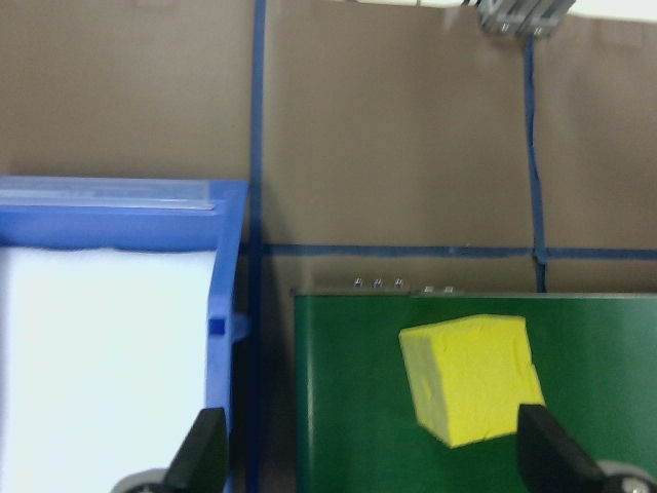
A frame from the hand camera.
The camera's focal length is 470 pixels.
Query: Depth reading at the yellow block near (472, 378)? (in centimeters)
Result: 28.7
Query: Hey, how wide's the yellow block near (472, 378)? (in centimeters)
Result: 7.9
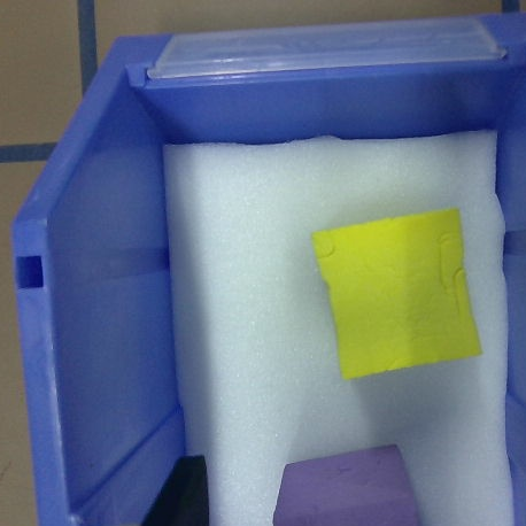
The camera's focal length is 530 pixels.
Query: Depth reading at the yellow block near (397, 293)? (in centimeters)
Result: 21.4
